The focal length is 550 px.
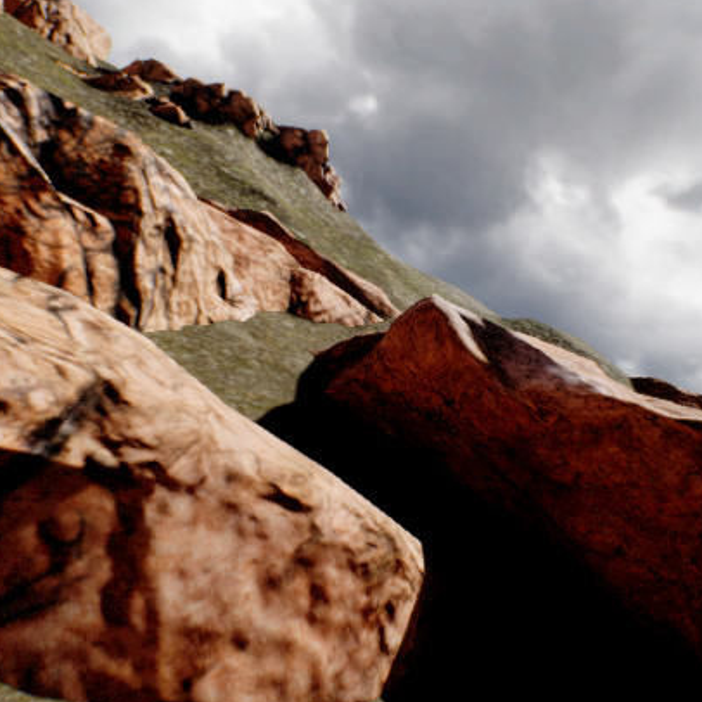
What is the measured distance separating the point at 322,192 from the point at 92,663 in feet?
241

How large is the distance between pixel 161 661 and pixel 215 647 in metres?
0.76

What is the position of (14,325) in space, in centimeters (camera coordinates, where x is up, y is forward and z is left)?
(48, 1043, 563)

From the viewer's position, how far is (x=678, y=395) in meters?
56.3

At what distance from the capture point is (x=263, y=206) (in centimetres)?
5207

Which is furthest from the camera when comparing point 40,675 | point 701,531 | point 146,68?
point 146,68

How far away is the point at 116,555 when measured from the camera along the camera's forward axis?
9216mm

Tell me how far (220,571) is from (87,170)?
15789 mm

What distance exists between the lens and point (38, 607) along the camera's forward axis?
866 centimetres

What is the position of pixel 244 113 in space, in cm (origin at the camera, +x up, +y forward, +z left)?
(2956, 6958, 1266)

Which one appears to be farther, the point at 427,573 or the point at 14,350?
the point at 427,573

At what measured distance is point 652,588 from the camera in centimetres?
1545

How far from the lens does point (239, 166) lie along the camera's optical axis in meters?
60.6

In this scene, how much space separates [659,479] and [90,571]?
44.8 feet

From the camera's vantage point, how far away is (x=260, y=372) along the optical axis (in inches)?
853

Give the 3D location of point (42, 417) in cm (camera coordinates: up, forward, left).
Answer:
(-96, 921, 455)

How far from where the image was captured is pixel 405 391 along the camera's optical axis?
20.4 metres

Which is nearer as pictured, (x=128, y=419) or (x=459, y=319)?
(x=128, y=419)

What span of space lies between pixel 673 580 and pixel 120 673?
46.1 ft

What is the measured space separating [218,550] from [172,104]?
6225 cm

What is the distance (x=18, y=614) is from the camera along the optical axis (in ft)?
28.1

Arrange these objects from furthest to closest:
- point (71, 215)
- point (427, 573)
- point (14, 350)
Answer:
point (71, 215) → point (427, 573) → point (14, 350)

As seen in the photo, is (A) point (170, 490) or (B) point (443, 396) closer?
(A) point (170, 490)
